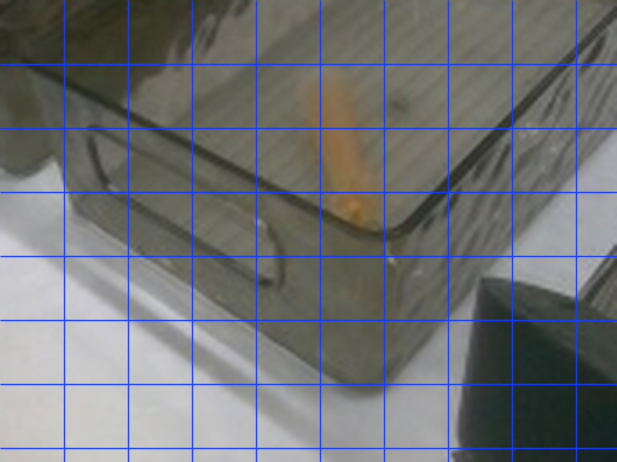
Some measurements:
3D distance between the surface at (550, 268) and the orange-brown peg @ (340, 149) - 3 in.
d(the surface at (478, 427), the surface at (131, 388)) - 7 in.
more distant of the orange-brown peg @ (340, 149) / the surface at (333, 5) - The surface at (333, 5).
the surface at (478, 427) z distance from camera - 4 in.
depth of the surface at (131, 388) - 10 in.
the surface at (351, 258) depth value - 8 in.
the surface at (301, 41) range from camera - 15 in.
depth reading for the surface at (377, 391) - 10 in.
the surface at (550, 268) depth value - 12 in.
